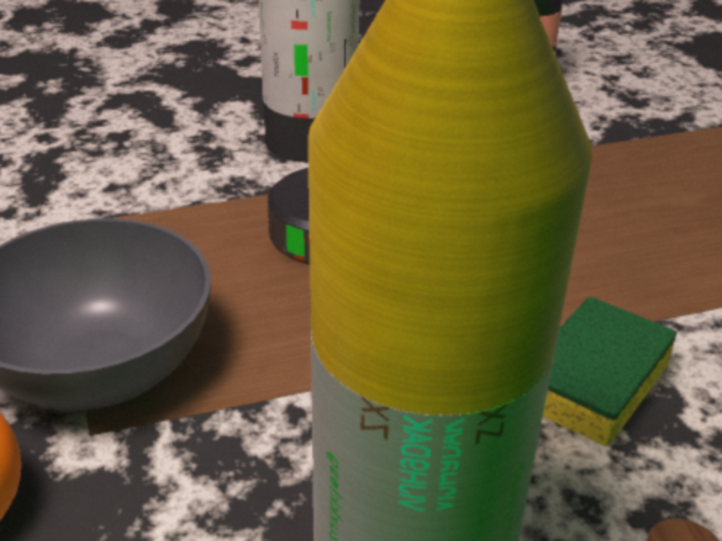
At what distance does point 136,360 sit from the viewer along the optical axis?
47.0cm

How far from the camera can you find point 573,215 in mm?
282

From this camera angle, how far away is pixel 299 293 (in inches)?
23.98

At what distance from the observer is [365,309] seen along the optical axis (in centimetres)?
28.8

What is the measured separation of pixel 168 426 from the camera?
51.0 centimetres

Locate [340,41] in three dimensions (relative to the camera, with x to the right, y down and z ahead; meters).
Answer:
(-0.015, -0.171, 0.699)

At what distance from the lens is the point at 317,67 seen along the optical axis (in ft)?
2.306

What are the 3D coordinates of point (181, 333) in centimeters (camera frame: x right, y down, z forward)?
(-9.4, 3.3, 48.6)

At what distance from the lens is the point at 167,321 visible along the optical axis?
56.3 cm

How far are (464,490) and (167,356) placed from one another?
0.212 m

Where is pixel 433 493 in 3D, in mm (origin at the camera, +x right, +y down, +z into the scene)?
(25, 78, 326)

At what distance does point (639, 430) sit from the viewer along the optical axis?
0.516m

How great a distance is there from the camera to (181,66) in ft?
2.943
